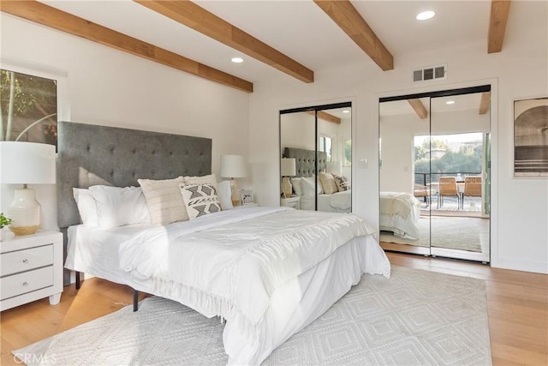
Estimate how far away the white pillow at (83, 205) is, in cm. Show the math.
Edges: (80, 188), (93, 227)
Physical span ≈ 36.0 cm
Span in the image = √((93 - 80)² + (227 - 188)²) = 41 px
Focal length ≈ 320 px
Distance from the camera = focal length · physical span / span in the image = 320 · 36.0 / 41 = 281.0 cm
